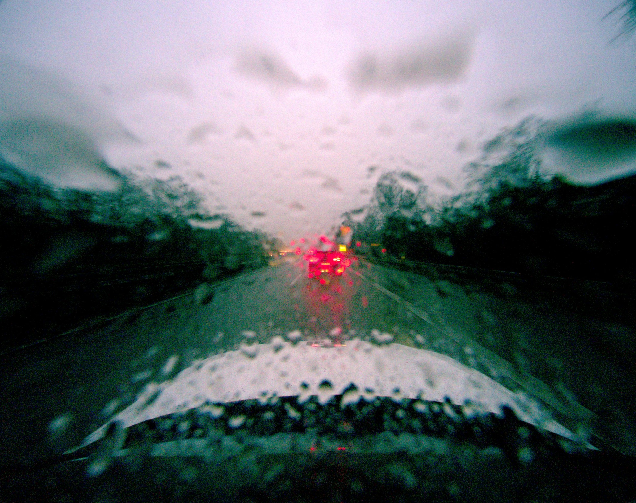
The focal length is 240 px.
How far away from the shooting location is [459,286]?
10522 mm

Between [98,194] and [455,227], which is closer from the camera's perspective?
[98,194]

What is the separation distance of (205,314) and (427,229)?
998 inches

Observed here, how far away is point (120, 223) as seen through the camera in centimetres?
722

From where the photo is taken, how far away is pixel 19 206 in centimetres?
616

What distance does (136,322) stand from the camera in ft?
17.5

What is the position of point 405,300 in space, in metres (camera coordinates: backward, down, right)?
(-7.15, 1.48, 2.51)

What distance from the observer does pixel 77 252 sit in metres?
6.81

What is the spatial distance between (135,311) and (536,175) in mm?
11669

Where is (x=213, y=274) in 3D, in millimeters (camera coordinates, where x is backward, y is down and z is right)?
(-13455, 1379, -6144)

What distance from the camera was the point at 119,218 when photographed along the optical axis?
714cm

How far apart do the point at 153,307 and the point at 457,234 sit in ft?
65.9

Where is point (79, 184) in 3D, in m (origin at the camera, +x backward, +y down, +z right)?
(-6.67, -1.81, -6.82)

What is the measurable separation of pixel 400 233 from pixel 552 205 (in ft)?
165

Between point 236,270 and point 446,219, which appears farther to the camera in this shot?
point 446,219

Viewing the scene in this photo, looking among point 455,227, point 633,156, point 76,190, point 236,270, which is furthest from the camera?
point 455,227

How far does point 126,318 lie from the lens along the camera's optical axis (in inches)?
223

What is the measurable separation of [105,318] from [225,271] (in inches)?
378

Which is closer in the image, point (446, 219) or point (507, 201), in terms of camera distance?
point (507, 201)

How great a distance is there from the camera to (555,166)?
256 inches

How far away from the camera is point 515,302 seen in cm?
673

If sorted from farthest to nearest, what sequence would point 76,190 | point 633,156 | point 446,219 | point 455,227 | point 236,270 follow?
point 446,219 > point 455,227 > point 236,270 > point 76,190 > point 633,156

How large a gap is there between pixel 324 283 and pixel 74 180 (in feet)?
31.0
